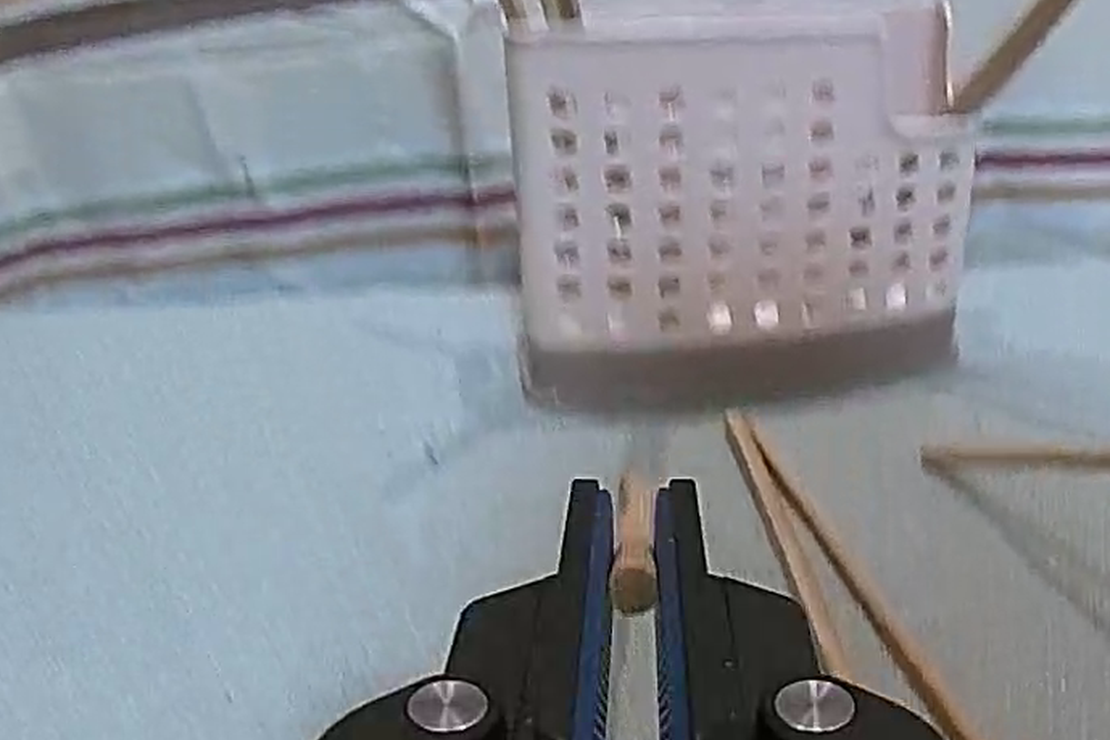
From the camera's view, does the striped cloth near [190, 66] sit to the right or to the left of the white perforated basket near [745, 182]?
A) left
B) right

A

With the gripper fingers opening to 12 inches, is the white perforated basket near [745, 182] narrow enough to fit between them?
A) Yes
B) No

A

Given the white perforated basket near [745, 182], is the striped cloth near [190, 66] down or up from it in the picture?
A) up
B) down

A

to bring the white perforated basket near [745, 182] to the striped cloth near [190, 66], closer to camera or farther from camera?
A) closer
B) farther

B

